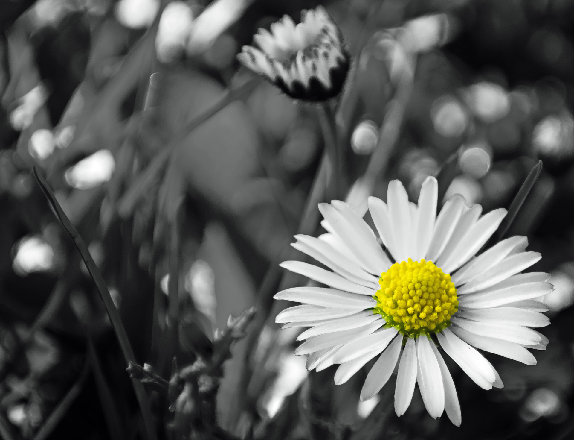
| sensor-to-daisy bud distance | 0.082 m. |
| sensor-to-white petal at 326,297 distance | 0.073 m. |
| sensor-to-point 429,312 distance | 0.073 m. |
| sensor-to-yellow pollen disc distance | 0.072 m. |
| sensor-to-point 98,227 distance | 0.098 m. |
| sensor-to-point 214,197 distance | 0.116 m. |
| viewer distance to point 233,288 | 0.106 m. |
| measured distance point 214,197 to the yellow pollen disc at 416,297 | 0.050 m. |
